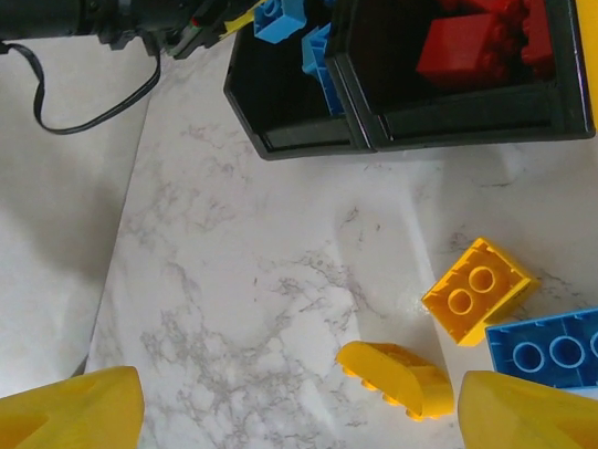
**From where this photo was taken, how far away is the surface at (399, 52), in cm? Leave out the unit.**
26.7

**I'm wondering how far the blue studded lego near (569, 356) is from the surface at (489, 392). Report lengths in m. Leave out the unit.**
0.134

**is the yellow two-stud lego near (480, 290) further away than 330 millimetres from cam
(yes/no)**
No.

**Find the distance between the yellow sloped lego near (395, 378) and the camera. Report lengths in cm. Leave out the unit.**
22.9

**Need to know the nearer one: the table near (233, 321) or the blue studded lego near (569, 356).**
blue studded lego

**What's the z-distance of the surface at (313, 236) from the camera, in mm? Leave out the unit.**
345

